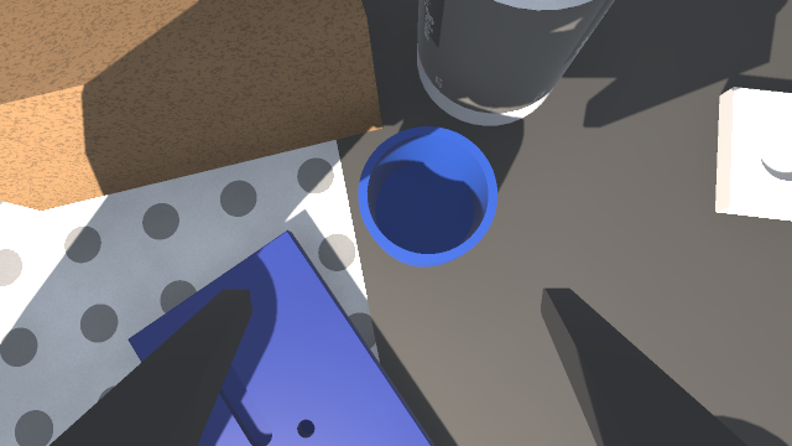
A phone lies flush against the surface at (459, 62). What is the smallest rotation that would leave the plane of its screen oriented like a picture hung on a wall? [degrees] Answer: 0 degrees
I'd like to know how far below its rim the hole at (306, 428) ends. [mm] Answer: 6 mm
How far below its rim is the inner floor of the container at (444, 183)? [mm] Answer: 33 mm
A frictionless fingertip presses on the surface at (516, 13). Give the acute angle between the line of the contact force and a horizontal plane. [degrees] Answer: 1 degree
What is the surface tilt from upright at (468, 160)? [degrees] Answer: 1 degree
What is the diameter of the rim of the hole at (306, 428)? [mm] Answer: 7 mm
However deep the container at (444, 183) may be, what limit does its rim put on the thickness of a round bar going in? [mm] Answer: 41 mm
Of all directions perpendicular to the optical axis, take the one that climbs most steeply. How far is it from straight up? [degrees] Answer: 82 degrees
